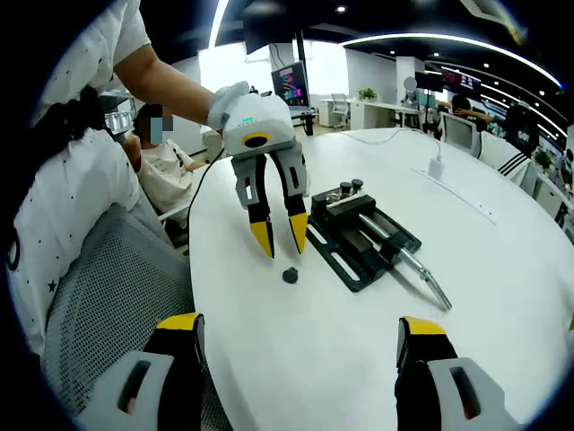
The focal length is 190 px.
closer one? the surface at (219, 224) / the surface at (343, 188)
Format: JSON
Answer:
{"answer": "surface at (343, 188)"}
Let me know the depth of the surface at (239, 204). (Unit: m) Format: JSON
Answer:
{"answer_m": 0.382}
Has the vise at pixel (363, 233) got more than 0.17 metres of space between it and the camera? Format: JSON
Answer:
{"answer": true}
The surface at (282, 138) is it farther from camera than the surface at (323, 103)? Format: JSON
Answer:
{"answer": false}
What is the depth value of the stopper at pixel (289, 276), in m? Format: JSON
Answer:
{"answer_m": 0.223}
